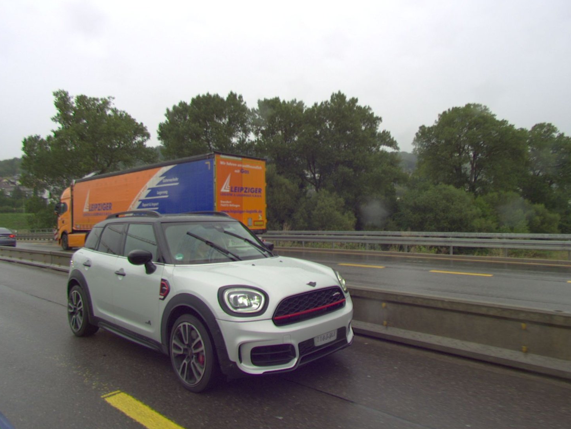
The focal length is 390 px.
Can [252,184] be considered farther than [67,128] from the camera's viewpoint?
No

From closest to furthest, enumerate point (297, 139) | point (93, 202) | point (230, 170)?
1. point (230, 170)
2. point (93, 202)
3. point (297, 139)

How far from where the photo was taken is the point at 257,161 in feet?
47.5

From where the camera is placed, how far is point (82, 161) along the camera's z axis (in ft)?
227

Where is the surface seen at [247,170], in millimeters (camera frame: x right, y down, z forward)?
(-1343, -1534, 14118)

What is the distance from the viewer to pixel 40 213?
224 feet

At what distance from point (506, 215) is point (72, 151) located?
271 feet

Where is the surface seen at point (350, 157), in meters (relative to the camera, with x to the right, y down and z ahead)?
(11.74, -9.92, 70.00)

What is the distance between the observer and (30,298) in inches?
328

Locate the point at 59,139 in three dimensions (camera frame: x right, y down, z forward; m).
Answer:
(-36.75, -11.87, 65.25)

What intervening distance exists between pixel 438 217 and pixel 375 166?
1463 centimetres

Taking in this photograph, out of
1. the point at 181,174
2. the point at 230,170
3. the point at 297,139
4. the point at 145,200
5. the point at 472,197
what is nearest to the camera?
the point at 230,170

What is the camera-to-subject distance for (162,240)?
593 cm

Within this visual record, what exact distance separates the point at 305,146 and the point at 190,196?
55.4m

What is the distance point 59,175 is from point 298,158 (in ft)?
136

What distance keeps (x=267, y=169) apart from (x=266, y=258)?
10.2m

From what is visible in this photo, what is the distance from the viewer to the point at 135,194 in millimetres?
18034

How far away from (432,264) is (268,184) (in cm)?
743

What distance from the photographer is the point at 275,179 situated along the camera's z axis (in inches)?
597

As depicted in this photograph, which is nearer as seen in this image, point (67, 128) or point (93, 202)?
point (93, 202)

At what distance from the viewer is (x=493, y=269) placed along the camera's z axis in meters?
14.3

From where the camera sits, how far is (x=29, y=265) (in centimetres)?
1469

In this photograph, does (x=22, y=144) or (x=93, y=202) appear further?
(x=22, y=144)
